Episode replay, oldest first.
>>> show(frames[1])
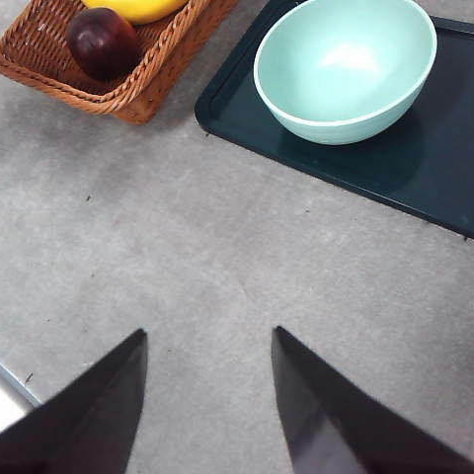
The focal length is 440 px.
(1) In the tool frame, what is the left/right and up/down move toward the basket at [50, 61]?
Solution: Left 16.3 cm / up 7.2 cm.
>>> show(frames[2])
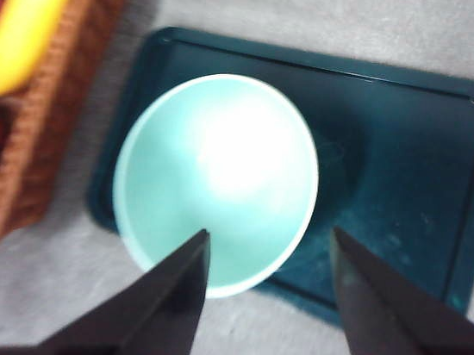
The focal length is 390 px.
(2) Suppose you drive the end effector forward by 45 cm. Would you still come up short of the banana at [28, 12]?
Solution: No.
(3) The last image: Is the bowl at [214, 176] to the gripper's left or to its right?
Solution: Left.
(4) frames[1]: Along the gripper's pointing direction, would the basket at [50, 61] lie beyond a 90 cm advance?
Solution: No.
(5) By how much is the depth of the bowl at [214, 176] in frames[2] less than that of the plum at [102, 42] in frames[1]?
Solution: 13.5 cm.
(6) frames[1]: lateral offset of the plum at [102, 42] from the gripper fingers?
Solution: Left 9.5 cm.
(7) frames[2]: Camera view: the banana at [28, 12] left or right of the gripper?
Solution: Left.
